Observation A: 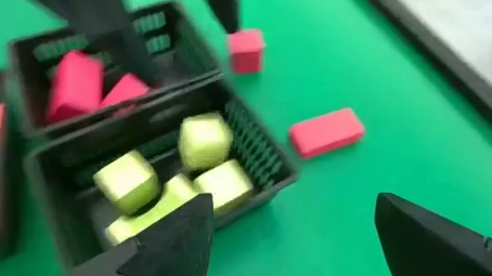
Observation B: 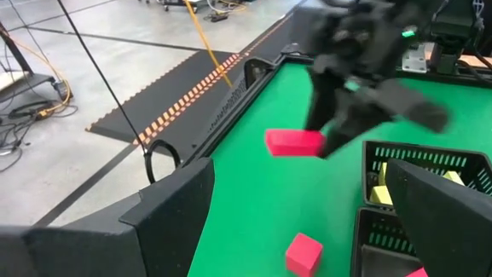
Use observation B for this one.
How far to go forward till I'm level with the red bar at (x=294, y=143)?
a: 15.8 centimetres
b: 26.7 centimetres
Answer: a
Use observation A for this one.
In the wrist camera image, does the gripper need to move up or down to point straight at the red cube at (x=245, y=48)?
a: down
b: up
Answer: b
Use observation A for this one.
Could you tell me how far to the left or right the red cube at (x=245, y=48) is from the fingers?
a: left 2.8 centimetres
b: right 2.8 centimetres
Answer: a
